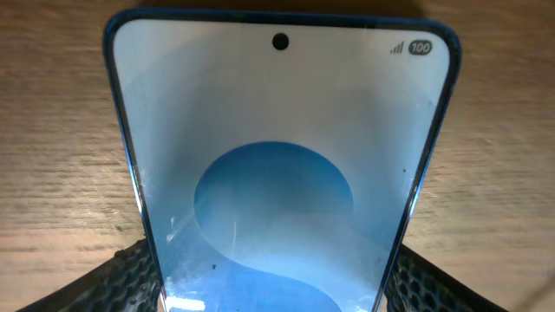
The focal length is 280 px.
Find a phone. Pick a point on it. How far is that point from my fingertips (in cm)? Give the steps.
Where the fingertips would meet: at (275, 256), depth ≈ 9.5 cm
Phone: at (280, 107), depth ≈ 6.2 cm
Ahead = object depth − fingertip depth = 6.2 − 9.5 = -3.3 cm
Right of the fingertips ≈ 0.2 cm
Down from the fingertips ≈ -4.5 cm
Straight-line distance = √(ahead² + right² + down²) = √((-3.3)² + 0.2² + (-4.5)²) = 5.6 cm
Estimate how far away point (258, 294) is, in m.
0.092
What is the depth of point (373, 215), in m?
0.076
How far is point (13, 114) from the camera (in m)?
0.076
